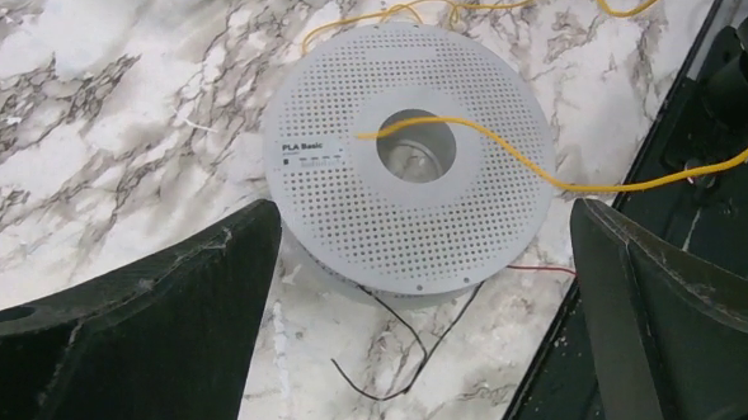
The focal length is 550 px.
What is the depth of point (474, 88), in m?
0.403
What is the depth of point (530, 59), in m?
0.510
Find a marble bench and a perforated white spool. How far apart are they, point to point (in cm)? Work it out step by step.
Marble bench: pixel (37, 111), depth ~ 38.8 cm
Perforated white spool: pixel (407, 213), depth ~ 35.2 cm
Difference across the image ~ 27.6 cm
Depth difference = 38.8 - 35.2 = 3.6 cm
Distance = sqrt(difference across the image**2 + depth difference**2) = sqrt(27.6**2 + 3.6**2) = 27.8 cm
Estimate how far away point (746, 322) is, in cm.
6.8
